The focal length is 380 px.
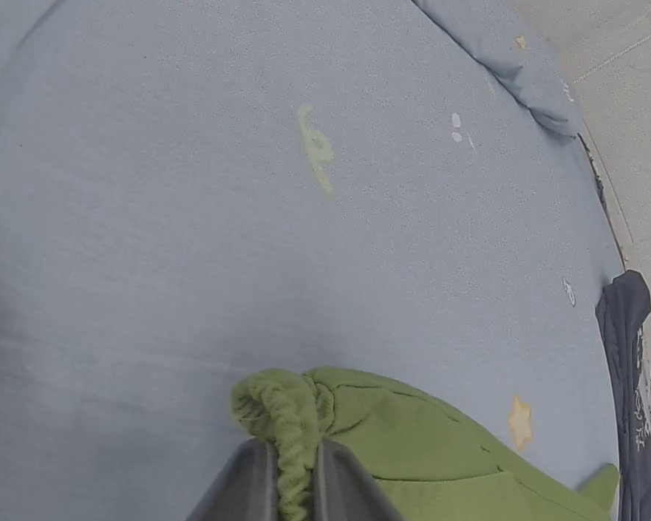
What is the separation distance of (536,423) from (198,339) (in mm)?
262

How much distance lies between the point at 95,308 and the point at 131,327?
0.041ft

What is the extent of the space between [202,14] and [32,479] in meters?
0.210

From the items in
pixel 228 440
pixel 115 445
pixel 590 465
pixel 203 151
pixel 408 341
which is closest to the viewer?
pixel 115 445

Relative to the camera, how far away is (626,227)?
820 mm

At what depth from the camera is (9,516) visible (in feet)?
0.221

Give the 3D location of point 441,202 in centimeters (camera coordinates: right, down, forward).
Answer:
(8.1, -3.9, 25.9)

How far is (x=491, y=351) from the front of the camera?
0.241 m

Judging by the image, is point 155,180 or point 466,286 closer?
point 155,180

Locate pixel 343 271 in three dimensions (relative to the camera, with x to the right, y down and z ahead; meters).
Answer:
(0.008, 0.005, 0.175)

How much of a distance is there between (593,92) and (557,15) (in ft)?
1.533

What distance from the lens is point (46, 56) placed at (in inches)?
4.33

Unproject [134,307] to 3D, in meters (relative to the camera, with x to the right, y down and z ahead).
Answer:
(-0.058, 0.015, 0.110)

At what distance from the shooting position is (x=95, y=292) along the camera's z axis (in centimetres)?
10.3

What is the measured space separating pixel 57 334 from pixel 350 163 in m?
0.162

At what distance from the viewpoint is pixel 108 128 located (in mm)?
120

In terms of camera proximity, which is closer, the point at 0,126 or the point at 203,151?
the point at 0,126

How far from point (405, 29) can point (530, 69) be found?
1.091 feet

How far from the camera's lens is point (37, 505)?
0.073 m

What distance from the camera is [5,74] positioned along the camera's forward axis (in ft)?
0.321

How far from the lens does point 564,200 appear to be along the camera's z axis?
1.775 feet

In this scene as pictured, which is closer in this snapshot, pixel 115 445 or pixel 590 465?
pixel 115 445

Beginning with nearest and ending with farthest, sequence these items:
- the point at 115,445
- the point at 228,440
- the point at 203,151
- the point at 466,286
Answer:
the point at 115,445, the point at 228,440, the point at 203,151, the point at 466,286
